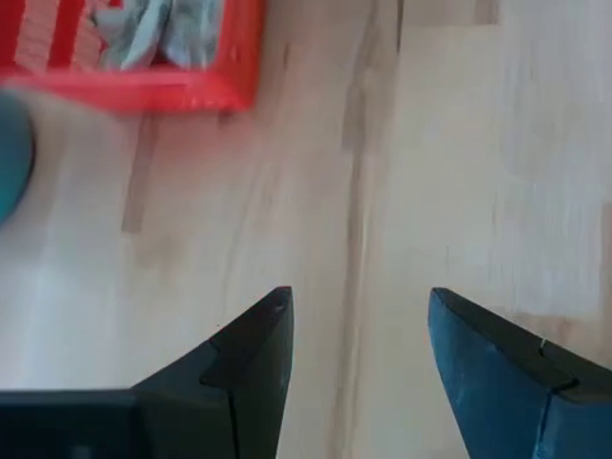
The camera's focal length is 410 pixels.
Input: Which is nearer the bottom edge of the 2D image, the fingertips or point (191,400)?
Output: point (191,400)
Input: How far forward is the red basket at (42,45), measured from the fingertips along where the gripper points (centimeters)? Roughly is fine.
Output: 11
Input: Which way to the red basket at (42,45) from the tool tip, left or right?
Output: left
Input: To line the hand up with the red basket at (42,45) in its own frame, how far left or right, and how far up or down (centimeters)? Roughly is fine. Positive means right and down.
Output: (-14, -7)
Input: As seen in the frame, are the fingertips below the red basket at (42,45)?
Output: yes
